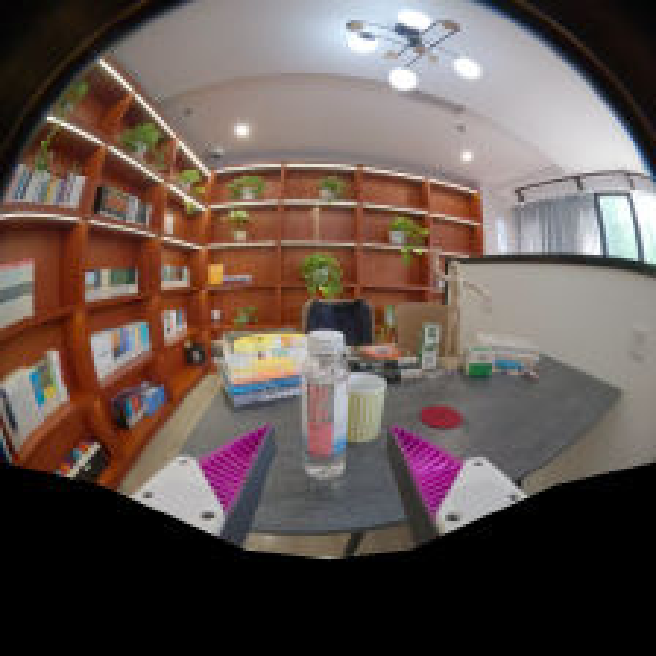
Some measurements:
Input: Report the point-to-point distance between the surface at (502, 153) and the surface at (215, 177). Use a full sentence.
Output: The straight-line distance between the surface at (502, 153) and the surface at (215, 177) is 3.2 meters.
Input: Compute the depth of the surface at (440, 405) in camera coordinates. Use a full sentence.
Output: The surface at (440, 405) lies at roughly 0.5 meters from the camera.
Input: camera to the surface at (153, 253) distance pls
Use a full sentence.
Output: The surface at (153, 253) appears at a camera distance of 1.6 meters.
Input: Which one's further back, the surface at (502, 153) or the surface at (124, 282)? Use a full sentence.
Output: From the camera's viewpoint, the farther of the surface at (502, 153) and the surface at (124, 282) is the surface at (502, 153).
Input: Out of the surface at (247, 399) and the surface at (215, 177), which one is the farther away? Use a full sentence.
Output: Of the surface at (247, 399) and the surface at (215, 177), the one sitting further away is the surface at (215, 177).
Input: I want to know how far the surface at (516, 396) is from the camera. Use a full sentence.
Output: The photo places the surface at (516, 396) at a depth of 0.5 meters.
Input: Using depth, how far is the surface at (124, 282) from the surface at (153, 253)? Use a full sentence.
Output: The distance from the surface at (124, 282) to the surface at (153, 253) is 0.3 meters.
